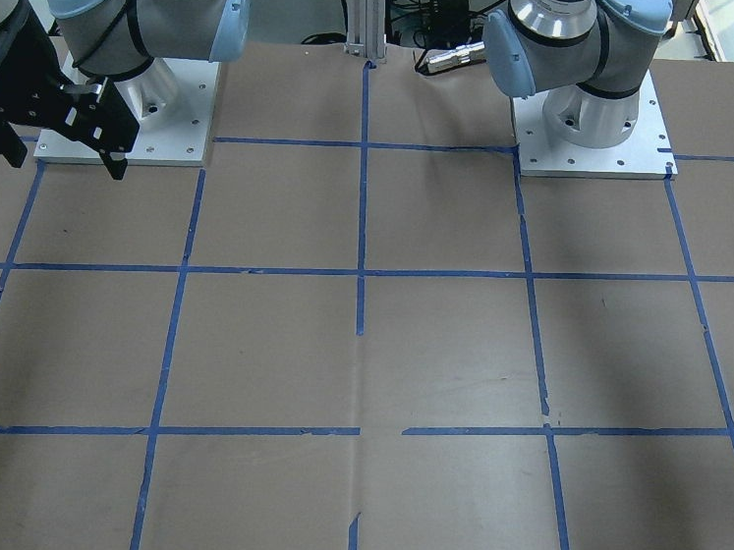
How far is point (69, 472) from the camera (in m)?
0.811
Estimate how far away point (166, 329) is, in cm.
91.1
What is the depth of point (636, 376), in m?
0.911
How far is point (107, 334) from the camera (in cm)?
90.4
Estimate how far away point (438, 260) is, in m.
0.991
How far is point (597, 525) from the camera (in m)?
0.810
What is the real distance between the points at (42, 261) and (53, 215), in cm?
8.4
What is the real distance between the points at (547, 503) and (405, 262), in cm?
38.6
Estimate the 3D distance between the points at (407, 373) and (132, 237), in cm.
45.0
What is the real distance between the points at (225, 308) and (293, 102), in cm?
40.8
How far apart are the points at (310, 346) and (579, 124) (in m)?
0.551
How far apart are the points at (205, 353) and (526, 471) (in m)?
0.440
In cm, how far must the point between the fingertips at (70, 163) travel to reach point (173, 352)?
33.7
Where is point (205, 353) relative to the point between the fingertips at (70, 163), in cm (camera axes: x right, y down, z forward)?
3.4, 17.9, 28.8
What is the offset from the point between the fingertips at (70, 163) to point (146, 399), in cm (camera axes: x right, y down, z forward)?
-2.8, 23.6, 24.8
